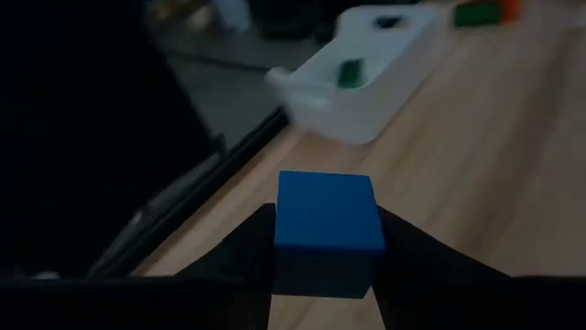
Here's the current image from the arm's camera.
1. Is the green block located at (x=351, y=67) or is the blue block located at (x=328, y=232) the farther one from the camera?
green block
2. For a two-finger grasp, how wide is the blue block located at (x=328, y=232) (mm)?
29
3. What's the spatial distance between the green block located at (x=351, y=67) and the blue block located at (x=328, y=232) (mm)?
387
